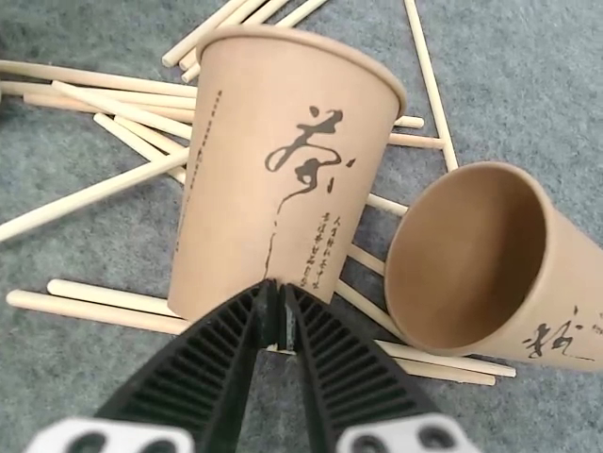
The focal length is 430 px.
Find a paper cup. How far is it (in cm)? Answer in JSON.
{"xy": [493, 276], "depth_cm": 19.0}
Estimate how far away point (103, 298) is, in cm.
15.1
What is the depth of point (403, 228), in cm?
19.2
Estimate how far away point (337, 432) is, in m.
0.079
